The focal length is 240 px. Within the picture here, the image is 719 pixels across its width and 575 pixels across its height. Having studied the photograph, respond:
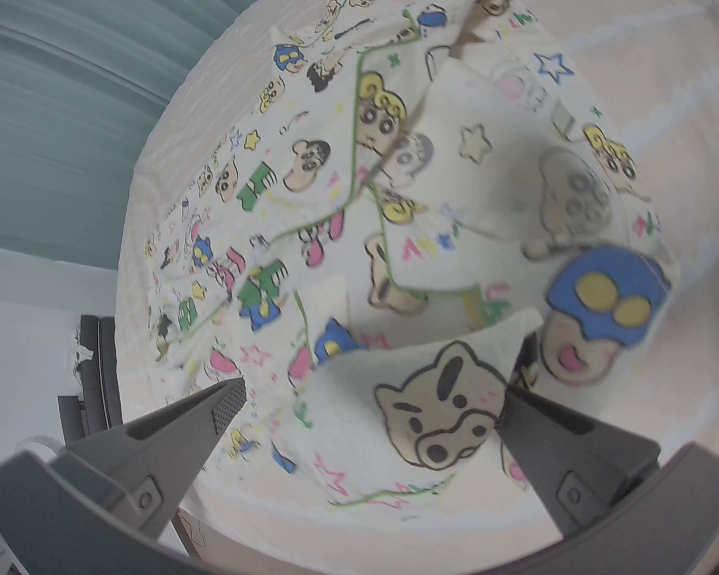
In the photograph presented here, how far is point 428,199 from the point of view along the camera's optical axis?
0.410ft

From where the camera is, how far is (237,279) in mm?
206

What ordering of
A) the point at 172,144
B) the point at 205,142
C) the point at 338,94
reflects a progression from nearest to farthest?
the point at 338,94 < the point at 205,142 < the point at 172,144

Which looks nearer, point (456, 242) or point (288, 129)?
point (456, 242)

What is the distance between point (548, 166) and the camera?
8.9 centimetres

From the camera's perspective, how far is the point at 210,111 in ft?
1.15

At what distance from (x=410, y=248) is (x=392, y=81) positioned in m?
0.10

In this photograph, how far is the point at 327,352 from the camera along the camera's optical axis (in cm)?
15.0

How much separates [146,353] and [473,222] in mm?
549

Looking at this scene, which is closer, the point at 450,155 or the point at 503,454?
the point at 503,454

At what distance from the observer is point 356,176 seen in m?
0.15

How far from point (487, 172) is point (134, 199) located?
1104 millimetres

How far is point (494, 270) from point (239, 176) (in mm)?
252

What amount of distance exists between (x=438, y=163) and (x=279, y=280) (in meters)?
0.14

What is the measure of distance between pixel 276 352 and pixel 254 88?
0.37 meters

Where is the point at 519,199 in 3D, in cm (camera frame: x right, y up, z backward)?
(8.2, 4.3, -10.4)

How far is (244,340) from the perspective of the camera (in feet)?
0.60

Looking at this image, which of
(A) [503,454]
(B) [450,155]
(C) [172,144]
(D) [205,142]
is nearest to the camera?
(A) [503,454]

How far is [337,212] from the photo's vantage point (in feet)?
0.52

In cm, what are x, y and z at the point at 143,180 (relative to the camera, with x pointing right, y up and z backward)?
(-76.9, 36.0, -61.0)

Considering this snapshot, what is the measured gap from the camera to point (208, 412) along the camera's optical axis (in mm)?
65

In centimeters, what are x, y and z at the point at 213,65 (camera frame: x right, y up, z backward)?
(-42.4, 63.6, -44.8)

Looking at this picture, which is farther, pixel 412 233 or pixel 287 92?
pixel 287 92
